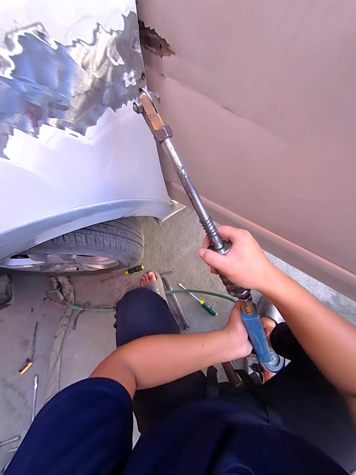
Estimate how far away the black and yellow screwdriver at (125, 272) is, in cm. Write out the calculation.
Edges: (100, 280), (144, 268)
Actual span across the line of sight: about 25.4 cm
Span in pixels = sqrt((144 - 100)^2 + (280 - 268)^2) = 46 px
Focal length: about 170 px
Distance = focal length * actual span / span in pixels = 170 * 25.4 / 46 = 93.9 cm
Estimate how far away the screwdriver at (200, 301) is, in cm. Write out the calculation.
Edges: (180, 283), (216, 316)
Actual span across the line of sight: about 26.4 cm
Span in pixels = sqrt((216 - 180)^2 + (316 - 283)^2) = 49 px
Distance = focal length * actual span / span in pixels = 170 * 26.4 / 49 = 91.6 cm
